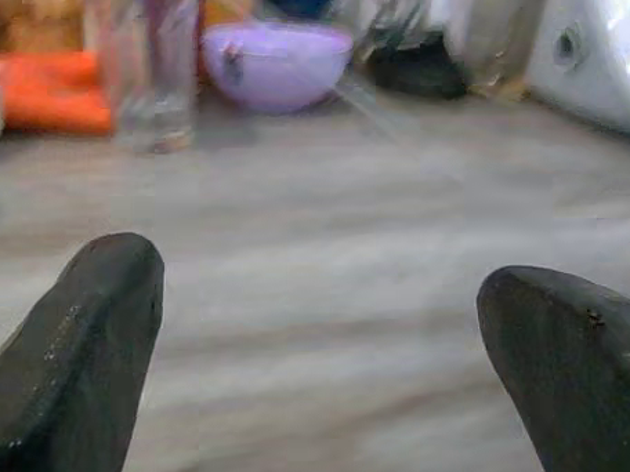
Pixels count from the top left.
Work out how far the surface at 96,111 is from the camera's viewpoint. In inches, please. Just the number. 16.5
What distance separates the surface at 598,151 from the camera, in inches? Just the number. 18.8
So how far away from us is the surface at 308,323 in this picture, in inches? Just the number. 9.4
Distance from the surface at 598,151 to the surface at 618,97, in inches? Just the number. 1.8
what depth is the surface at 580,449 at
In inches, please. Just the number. 3.0
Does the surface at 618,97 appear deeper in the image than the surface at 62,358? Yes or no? yes
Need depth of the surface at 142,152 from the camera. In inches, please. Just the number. 16.1
